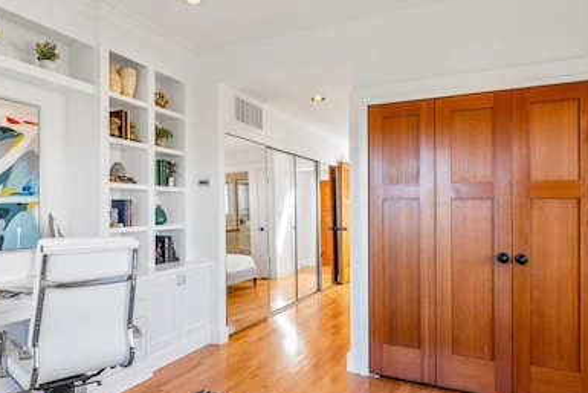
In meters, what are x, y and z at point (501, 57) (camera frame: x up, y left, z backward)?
(0.93, -1.38, -3.42)

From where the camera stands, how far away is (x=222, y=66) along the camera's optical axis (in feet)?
14.3

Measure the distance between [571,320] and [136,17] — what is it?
12.3ft

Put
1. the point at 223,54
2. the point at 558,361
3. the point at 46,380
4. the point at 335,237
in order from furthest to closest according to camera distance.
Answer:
the point at 335,237 > the point at 223,54 > the point at 558,361 > the point at 46,380

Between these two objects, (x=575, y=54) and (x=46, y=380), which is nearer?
(x=46, y=380)

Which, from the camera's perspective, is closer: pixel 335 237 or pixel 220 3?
pixel 220 3

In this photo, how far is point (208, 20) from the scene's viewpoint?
371 cm

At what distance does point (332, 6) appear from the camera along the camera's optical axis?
359cm

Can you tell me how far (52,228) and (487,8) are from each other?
3.45 m

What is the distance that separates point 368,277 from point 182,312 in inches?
62.8

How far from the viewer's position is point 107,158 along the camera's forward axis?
3341 millimetres

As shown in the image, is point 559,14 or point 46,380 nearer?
point 46,380

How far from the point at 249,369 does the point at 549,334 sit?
2.08 metres

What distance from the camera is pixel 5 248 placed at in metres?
2.79

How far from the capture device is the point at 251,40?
164 inches

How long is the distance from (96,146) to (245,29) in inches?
63.5

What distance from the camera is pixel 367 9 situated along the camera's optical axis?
12.0 feet

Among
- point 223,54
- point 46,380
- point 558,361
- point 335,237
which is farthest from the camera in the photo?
point 335,237

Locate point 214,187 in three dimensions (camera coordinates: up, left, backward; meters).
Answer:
(0.08, 0.79, -4.32)

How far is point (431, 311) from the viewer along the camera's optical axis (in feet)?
11.1

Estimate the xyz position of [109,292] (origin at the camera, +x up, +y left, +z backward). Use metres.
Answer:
(-0.47, 0.91, -2.08)

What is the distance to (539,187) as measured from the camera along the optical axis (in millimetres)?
3194

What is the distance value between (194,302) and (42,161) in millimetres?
1767
